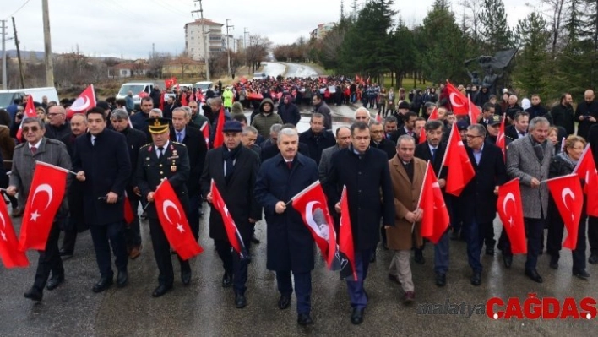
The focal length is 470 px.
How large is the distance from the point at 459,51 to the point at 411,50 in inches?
490

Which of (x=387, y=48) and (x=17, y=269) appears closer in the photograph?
(x=17, y=269)

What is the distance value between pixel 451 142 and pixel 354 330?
99.8 inches

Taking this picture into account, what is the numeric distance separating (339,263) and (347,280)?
31 cm

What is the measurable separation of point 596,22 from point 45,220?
29.6 metres

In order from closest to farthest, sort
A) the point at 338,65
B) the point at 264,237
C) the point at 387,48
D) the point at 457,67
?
the point at 264,237 < the point at 457,67 < the point at 387,48 < the point at 338,65

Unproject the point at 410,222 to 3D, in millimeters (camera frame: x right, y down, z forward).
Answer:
(1196, 577, 5000)

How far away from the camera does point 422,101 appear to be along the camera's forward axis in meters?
20.9

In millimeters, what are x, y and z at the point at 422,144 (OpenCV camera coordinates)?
(1594, -315, 6027)

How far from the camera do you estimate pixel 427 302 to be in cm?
508

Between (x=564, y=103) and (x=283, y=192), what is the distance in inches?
349

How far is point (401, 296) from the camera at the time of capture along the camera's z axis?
526 cm

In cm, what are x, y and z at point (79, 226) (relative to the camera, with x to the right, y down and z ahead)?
(-287, 76, 612)

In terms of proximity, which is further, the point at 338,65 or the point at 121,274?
the point at 338,65

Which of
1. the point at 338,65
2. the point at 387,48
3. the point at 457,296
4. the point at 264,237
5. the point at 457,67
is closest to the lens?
the point at 457,296

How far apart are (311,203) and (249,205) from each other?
98 cm

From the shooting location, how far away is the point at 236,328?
460cm

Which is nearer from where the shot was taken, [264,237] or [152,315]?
[152,315]

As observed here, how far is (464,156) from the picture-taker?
5.52 metres

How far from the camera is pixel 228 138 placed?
16.4ft

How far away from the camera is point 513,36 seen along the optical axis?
39906 millimetres

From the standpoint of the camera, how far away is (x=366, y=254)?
487 centimetres

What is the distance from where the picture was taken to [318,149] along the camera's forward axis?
7211 mm
